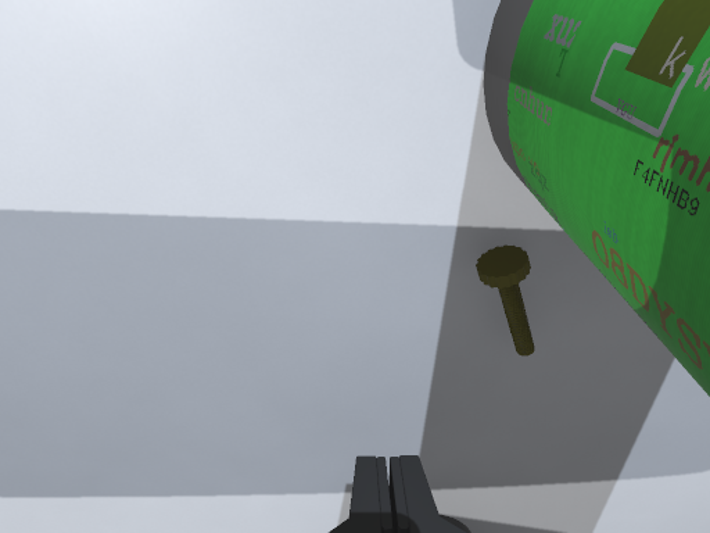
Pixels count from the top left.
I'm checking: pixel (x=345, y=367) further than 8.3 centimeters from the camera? yes
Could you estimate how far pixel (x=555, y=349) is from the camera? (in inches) 5 inches
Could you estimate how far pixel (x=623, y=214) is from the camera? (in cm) 5 centimeters
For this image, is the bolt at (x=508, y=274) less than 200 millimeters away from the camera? yes
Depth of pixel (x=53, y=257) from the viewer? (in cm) 11 centimeters
